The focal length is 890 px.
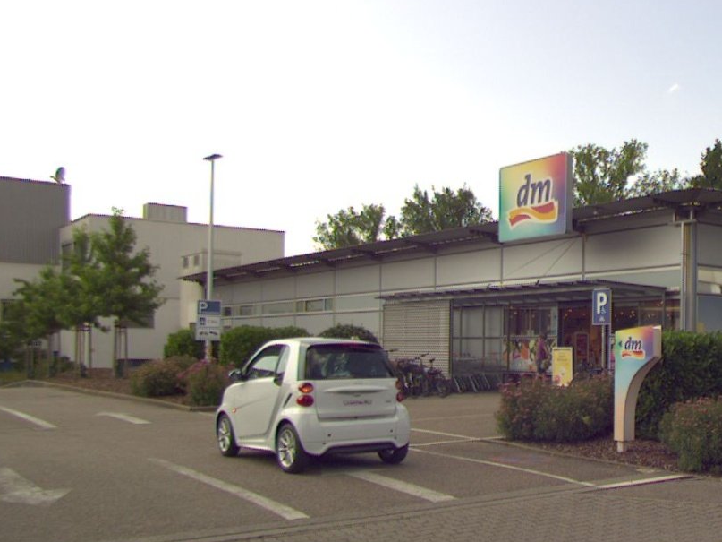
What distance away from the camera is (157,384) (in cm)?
2427

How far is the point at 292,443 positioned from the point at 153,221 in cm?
4877

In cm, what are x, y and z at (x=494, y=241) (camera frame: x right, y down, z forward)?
(414, -90, 2750)

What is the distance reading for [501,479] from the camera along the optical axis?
9.78 m

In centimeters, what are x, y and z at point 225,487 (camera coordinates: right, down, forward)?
(-136, 215, 948)

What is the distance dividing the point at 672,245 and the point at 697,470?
1191 cm

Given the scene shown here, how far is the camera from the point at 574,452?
11826mm

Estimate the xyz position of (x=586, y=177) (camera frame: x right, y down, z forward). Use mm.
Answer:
(16920, -6849, 65763)

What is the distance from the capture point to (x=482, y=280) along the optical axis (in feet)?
91.8

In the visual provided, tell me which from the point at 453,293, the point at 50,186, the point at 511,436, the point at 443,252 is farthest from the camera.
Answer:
the point at 50,186

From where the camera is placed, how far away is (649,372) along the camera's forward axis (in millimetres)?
12691

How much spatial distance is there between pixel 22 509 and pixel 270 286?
3402 centimetres

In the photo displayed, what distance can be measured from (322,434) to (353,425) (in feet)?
1.34

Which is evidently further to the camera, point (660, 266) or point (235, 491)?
point (660, 266)

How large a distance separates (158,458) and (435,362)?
14.9 metres

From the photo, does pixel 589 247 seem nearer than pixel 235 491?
No

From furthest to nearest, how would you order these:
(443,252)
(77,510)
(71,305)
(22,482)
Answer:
(71,305), (443,252), (22,482), (77,510)

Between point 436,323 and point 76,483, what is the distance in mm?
16965

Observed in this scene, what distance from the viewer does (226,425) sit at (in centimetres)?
1212

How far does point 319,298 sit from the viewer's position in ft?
125

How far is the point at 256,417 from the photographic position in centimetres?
1140

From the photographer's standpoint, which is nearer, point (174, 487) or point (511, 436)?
point (174, 487)

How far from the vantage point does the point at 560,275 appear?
24.7 metres
